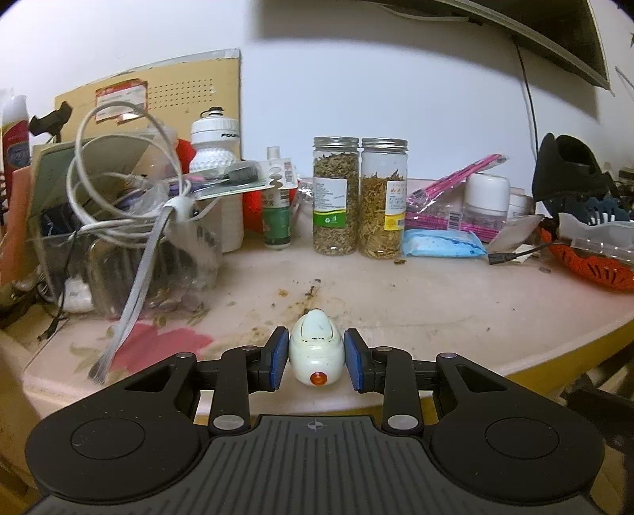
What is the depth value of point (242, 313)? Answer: Close to 23.6 cm.
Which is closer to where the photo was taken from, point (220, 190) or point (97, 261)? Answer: That would be point (97, 261).
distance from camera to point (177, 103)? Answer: Around 39.3 cm.
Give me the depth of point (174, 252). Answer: The camera is 22.0 cm from point (174, 252).
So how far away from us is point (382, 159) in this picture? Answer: Around 31.6 cm.
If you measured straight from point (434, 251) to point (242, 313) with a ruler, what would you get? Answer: Around 24.5 cm, point to point.
